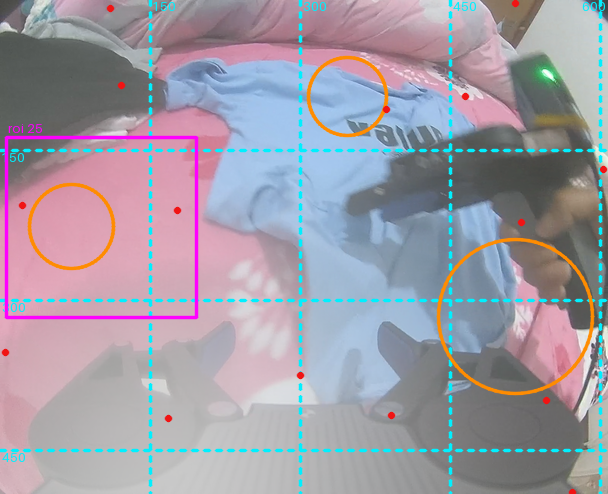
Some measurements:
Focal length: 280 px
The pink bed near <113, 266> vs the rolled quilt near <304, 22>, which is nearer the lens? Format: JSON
{"answer": "pink bed"}
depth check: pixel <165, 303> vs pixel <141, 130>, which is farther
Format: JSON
{"answer": "pixel <141, 130>"}
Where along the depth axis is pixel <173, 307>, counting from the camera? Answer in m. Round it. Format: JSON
{"answer_m": 0.19}
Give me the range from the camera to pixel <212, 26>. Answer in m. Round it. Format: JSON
{"answer_m": 0.37}
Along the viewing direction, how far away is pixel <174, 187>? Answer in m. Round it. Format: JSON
{"answer_m": 0.24}
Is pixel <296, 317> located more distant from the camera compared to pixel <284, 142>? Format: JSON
{"answer": false}
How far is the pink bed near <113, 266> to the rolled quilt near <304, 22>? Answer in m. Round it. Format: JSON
{"answer_m": 0.53}
